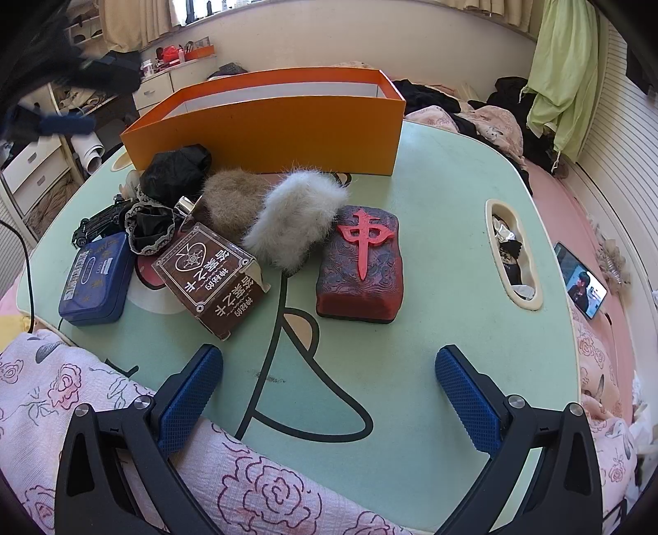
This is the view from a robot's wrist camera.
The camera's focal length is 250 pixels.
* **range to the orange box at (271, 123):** 15.1 centimetres
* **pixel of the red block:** (360, 265)
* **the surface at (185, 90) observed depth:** 21.3 centimetres
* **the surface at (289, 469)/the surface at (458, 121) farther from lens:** the surface at (458, 121)
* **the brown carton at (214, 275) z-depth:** 11.1 centimetres
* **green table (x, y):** (432, 230)
